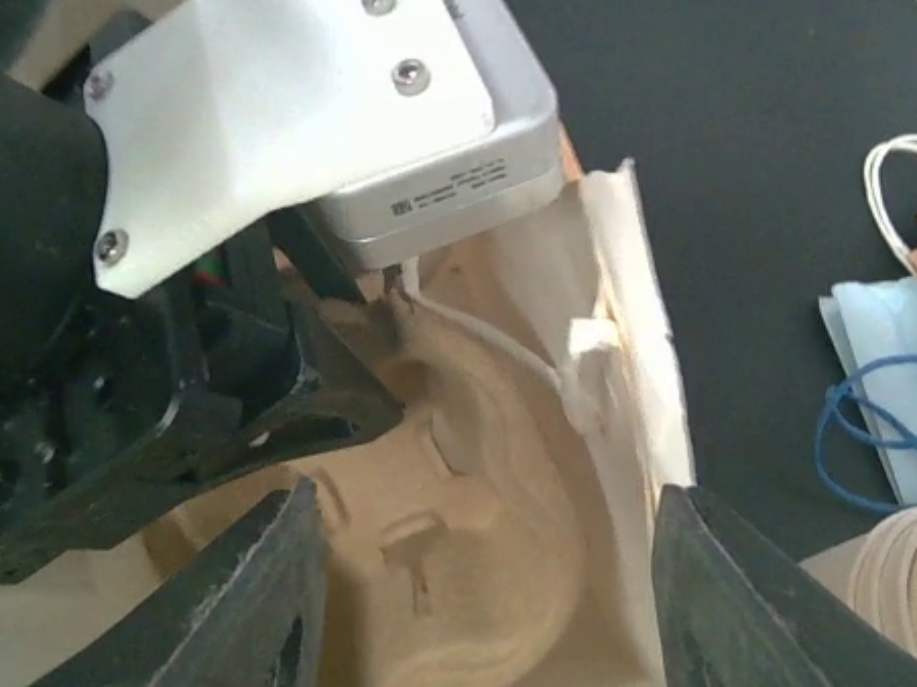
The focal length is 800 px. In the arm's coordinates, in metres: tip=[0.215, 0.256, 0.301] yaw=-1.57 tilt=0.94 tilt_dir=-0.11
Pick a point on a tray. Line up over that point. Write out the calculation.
Tray: at (476, 553)
Spot straight below the gripper: (407, 605)
Error right in the picture ≈ 0.020 m
Error up in the picture ≈ 0.014 m
Picture right, in the arm's axes = (cos(yaw), sin(yaw)) = (cos(-1.57), sin(-1.57)) = (0.001, -1.000)
Picture up, in the arm's axes = (-sin(yaw), cos(yaw)) = (1.000, 0.001)
Move = error right × picture right + error up × picture up = 0.020 × (0.001, -1.000) + 0.014 × (1.000, 0.001) = (0.014, -0.020) m
New position = tip + move = (0.215, 0.256) + (0.014, -0.020) = (0.229, 0.236) m
Distance to move = √(0.014² + (-0.020)²) = 0.024 m
Lined up before moving (within 0.02 m)? 0.024 ≥ 0.02, so no
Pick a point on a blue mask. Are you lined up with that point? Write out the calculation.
Blue mask: at (901, 387)
Spot straight below the gripper: (407, 605)
Error right in the picture ≈ 0.264 m
Error up in the picture ≈ 0.115 m
Picture right, in the arm's axes = (cos(yaw), sin(yaw)) = (cos(-1.57), sin(-1.57)) = (0.001, -1.000)
Picture up, in the arm's axes = (-sin(yaw), cos(yaw)) = (1.000, 0.001)
Move = error right × picture right + error up × picture up = 0.264 × (0.001, -1.000) + 0.115 × (1.000, 0.001) = (0.115, -0.264) m
New position = tip + move = (0.215, 0.256) + (0.115, -0.264) = (0.330, -0.008) m
Distance to move = √(0.115² + (-0.264)²) = 0.288 m
Lined up (within 0.02 m)? 0.288 ≥ 0.02, so no
